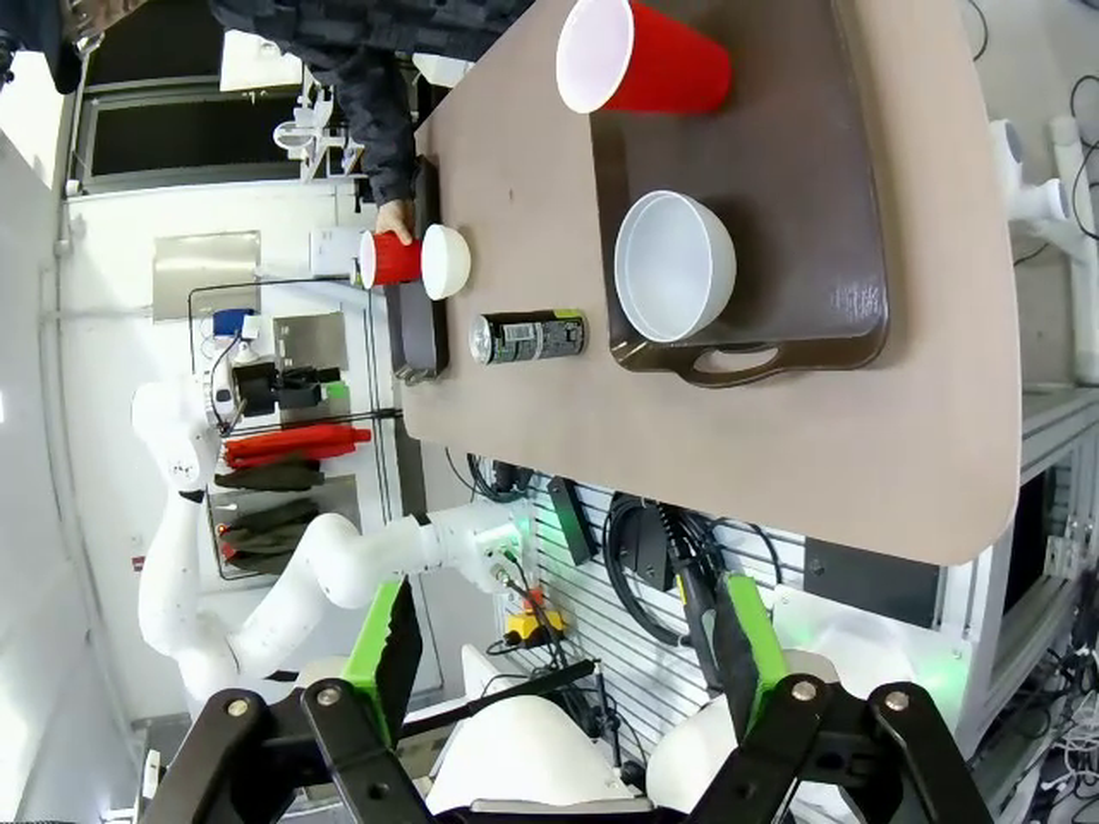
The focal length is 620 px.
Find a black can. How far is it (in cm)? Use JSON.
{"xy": [533, 335], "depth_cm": 61.4}
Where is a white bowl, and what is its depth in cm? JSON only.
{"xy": [673, 249], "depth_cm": 48.3}
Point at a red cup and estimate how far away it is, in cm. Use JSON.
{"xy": [665, 67], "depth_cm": 37.3}
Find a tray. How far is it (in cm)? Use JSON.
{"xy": [780, 163], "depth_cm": 39.8}
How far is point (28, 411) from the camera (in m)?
2.95
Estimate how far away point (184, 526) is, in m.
0.85
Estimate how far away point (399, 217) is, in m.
0.98
